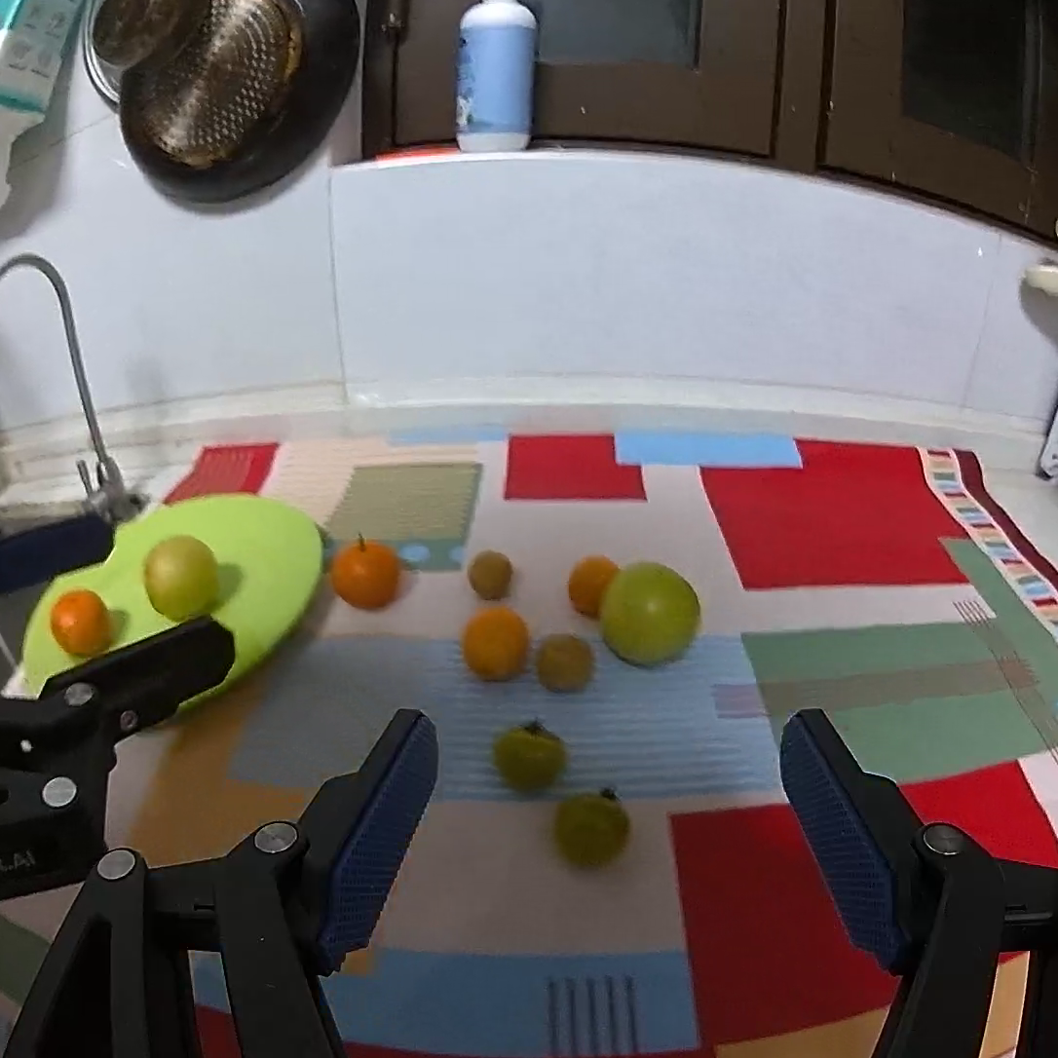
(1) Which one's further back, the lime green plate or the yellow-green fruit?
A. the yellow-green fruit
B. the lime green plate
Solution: B.
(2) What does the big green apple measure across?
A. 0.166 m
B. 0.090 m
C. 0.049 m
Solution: C.
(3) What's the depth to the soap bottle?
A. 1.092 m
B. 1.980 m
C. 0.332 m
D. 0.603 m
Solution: C.
